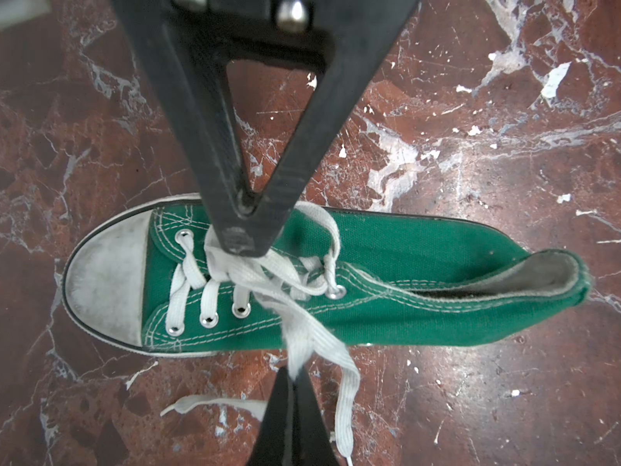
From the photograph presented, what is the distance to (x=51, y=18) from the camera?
19.2cm

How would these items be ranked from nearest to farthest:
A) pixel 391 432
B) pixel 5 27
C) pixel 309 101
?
pixel 309 101 < pixel 391 432 < pixel 5 27

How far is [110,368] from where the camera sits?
171 millimetres

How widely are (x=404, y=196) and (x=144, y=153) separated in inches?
7.33

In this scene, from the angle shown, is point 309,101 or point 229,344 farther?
point 229,344

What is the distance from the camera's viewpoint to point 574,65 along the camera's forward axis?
0.184 metres

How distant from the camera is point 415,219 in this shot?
0.148 m

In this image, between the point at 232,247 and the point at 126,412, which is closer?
the point at 232,247

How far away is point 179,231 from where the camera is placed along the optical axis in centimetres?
14.2

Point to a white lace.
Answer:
[306, 335]

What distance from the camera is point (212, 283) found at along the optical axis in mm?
132

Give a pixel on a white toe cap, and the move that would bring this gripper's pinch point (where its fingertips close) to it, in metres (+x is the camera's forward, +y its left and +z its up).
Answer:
(104, 282), offset (0.040, 0.104, 0.025)

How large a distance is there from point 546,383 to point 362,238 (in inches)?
5.65

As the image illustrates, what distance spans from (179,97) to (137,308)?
115mm

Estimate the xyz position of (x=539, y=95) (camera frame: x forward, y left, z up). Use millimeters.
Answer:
(183, -151, 85)

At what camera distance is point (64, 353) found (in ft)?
0.563

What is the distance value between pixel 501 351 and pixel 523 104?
151 mm

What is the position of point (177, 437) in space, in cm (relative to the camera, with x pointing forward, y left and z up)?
(16.7, 8.8, -12.6)

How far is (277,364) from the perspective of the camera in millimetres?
170
